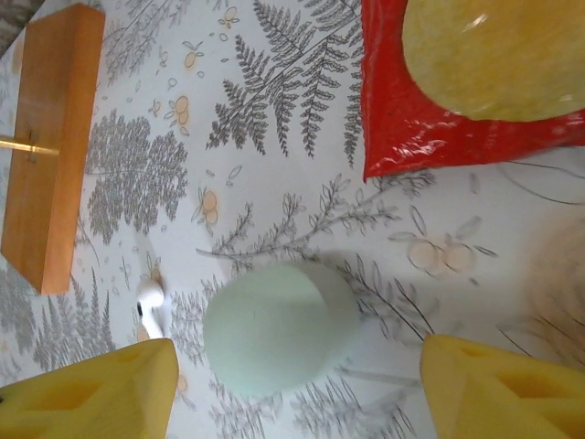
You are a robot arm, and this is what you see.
Does the mint-green oval charging case at [279, 327] appear to the left or to the right of the red packet in the frame? Answer: Left.
The red packet doesn't move. Which direction in the frame, up or down, does the mint-green oval charging case at [279, 327] have to travel to reach it? Answer: Up.
